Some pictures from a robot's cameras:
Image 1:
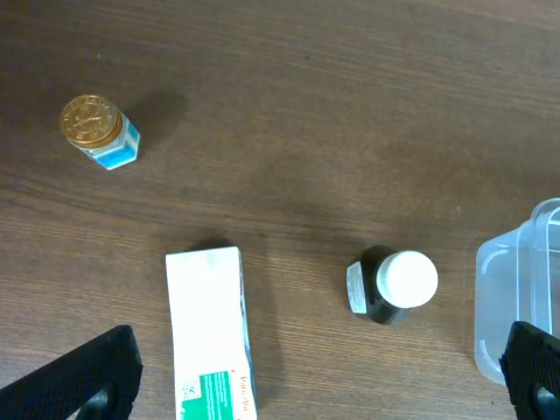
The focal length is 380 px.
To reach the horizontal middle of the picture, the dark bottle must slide left.
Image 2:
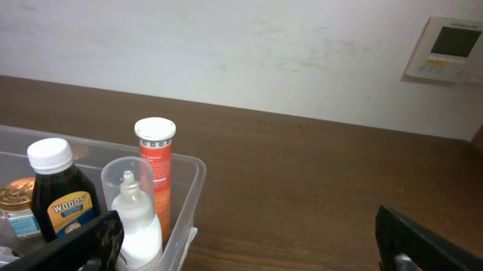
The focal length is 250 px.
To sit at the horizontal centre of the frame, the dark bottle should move right.
